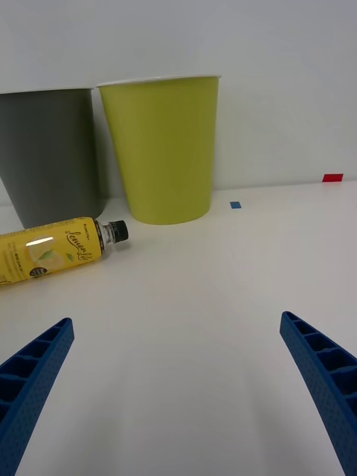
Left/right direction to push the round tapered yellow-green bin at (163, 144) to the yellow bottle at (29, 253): left.
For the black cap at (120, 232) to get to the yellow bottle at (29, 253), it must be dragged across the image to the left.
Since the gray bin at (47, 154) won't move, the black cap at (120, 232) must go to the left in the image to meet it.
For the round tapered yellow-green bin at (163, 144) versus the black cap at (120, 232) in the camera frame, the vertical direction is up.
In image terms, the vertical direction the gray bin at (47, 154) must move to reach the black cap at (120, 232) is down.
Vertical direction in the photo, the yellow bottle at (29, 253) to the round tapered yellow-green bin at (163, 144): up.
